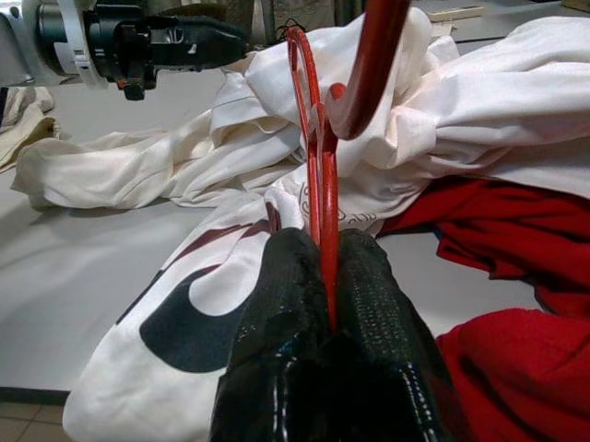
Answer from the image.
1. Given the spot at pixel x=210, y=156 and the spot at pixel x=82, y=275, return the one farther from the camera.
the spot at pixel x=210, y=156
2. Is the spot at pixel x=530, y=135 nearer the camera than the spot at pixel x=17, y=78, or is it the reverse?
the spot at pixel x=530, y=135
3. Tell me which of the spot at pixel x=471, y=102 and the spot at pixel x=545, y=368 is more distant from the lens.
the spot at pixel x=471, y=102
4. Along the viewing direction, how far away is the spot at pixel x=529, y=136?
198mm
